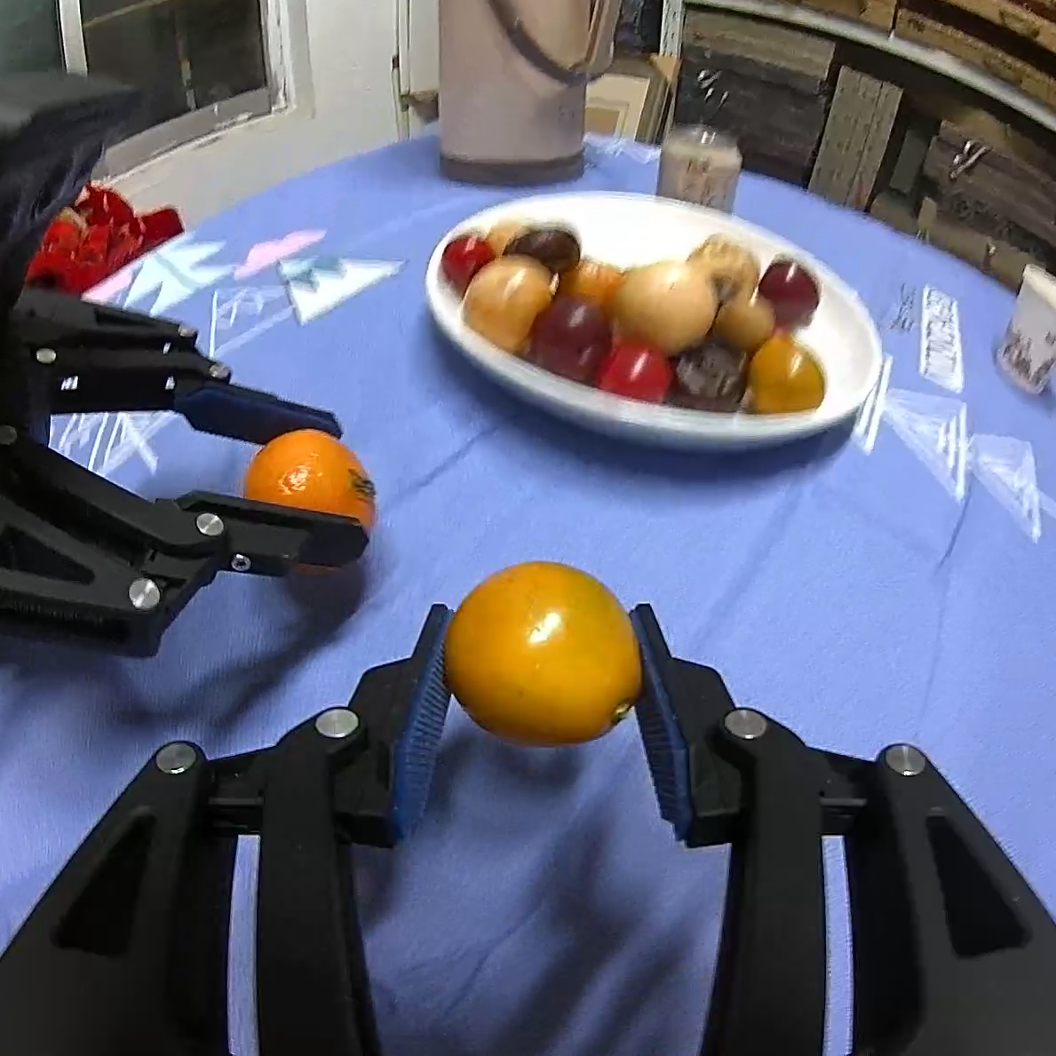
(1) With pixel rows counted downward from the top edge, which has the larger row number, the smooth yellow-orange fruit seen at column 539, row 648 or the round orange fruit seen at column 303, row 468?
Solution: the smooth yellow-orange fruit
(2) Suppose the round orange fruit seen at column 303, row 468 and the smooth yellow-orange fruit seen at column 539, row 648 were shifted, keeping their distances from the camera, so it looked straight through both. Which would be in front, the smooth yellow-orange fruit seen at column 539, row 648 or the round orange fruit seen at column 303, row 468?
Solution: the smooth yellow-orange fruit
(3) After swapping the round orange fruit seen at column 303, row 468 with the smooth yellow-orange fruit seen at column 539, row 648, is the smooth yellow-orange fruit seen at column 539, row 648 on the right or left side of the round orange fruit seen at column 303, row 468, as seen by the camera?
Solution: left
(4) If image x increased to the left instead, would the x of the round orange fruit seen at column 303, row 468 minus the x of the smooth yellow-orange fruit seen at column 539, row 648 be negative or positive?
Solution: positive
